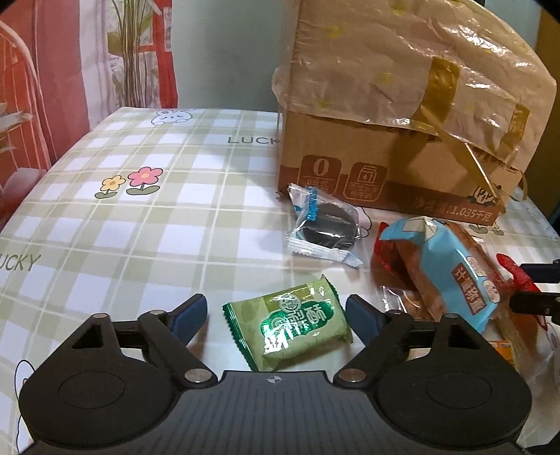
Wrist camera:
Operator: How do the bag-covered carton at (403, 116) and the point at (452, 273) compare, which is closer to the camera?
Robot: the point at (452, 273)
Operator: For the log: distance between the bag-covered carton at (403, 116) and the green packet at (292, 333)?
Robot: 18.1 centimetres
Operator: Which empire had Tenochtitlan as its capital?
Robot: The Aztec Empire
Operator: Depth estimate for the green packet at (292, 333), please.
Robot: 14.4 centimetres
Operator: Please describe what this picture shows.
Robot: The picture shows two black gripper fingers over a light, wood-patterned surface with several small wrapped packets and a cardboard box.
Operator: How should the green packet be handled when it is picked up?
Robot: It should be grasped gently, so that the wrapper is not torn and the contents are not crushed.
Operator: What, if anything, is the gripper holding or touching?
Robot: The gripper's fingers are on either side of a green packet and appear to be gripping it or about to do so.
